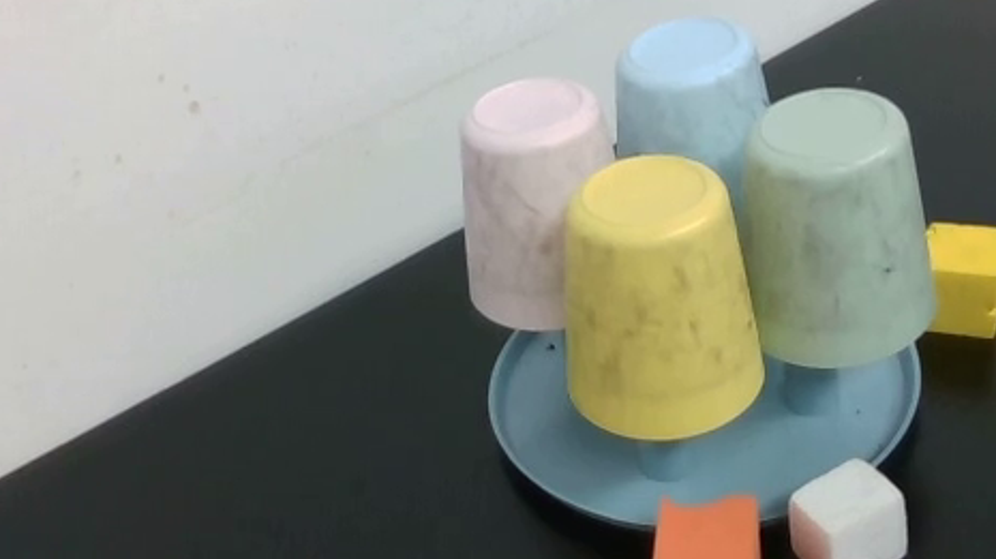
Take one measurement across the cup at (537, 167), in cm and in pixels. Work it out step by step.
Physical size ≈ 10.5 cm
Endpoints: (537, 80), (537, 330)
Size in pixels = 330 − 80 = 250 px
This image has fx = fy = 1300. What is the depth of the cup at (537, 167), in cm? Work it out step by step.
Depth = focal length × physical size / size in pixels = 1300 × 10.5 / 250 = 54.6 cm
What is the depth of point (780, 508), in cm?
52.7
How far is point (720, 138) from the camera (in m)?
0.534
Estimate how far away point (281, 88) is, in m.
0.626
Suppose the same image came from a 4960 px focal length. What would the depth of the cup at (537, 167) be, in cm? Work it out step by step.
Depth = focal length × physical size / size in pixels = 4960 × 10.5 / 250 = 208.3 cm
